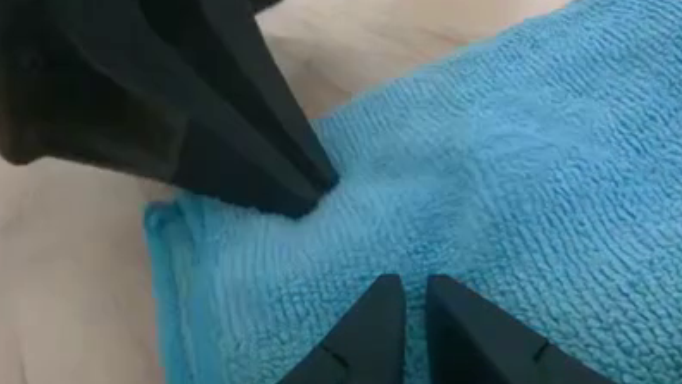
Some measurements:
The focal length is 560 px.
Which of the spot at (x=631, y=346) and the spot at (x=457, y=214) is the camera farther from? The spot at (x=457, y=214)
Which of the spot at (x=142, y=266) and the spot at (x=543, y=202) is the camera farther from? The spot at (x=142, y=266)
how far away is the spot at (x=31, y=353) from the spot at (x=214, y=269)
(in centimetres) Roughly 4.8 cm
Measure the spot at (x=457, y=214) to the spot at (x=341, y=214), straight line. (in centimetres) Roughly 2.8 cm
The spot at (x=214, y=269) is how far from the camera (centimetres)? Roughly 13.5 cm
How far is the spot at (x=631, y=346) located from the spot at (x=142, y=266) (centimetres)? Roughly 11.7 cm
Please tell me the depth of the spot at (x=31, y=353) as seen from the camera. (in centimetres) Roughly 13.5 cm
